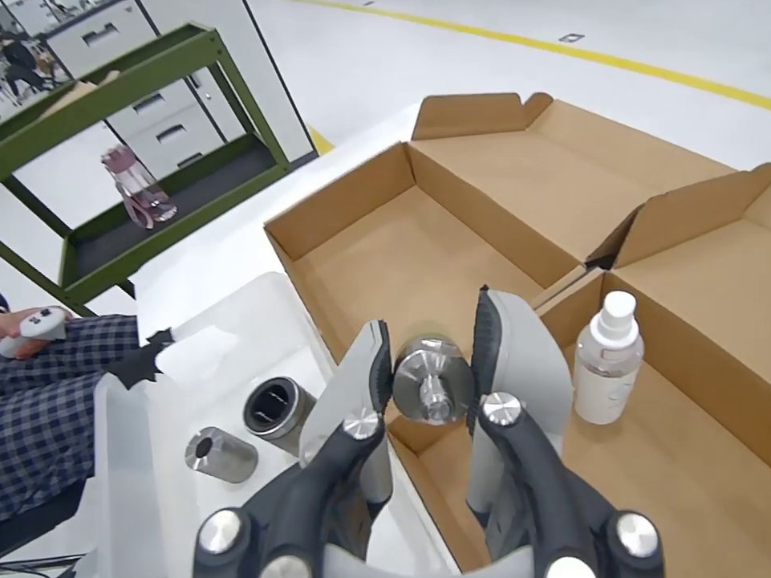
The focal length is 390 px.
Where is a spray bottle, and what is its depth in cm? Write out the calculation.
Position in the image: (608, 363)
Endpoints: (575, 354), (642, 362)
Size in pixels = sqrt((642 - 575)^2 + (362 - 354)^2) = 67 px
Actual size: about 3.9 cm
Distance = focal length * actual size / size in pixels = 390 * 3.9 / 67 = 22.7 cm
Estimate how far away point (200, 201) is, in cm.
107.6
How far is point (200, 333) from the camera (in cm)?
36.0
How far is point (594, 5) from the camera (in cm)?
244.9
